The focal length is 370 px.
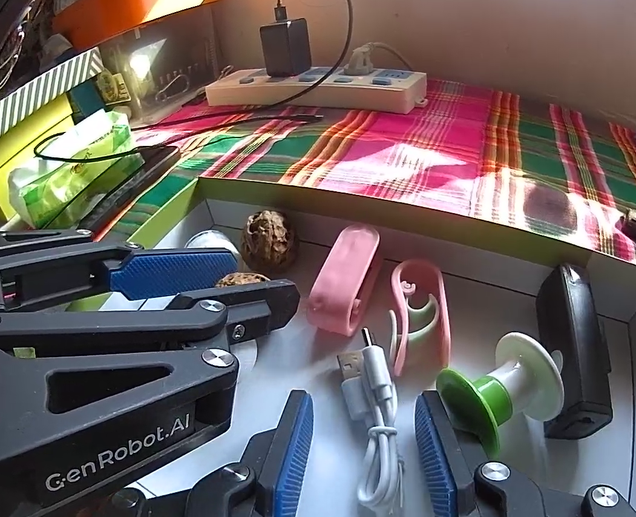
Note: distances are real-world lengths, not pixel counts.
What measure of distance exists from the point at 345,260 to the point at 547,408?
0.094 m

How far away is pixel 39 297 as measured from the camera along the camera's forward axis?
10.2cm

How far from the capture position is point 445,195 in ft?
0.712

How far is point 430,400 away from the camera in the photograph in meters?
0.102

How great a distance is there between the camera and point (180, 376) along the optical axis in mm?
66

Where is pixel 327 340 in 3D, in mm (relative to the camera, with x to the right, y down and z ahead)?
(4, 33, 150)

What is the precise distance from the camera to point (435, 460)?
0.080 m

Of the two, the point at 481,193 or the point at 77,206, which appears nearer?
the point at 481,193

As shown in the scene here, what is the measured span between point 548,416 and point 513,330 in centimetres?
4.9

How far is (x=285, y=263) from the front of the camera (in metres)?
0.174

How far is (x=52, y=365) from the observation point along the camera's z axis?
0.055 metres

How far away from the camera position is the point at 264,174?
0.259 metres

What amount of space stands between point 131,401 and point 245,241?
119 millimetres

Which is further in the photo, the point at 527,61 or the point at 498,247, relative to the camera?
the point at 527,61

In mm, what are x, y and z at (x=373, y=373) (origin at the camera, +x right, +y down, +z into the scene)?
(19, 39, 123)

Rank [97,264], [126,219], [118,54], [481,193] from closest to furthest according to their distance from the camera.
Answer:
[97,264]
[481,193]
[126,219]
[118,54]

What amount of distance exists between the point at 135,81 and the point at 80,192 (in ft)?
0.788
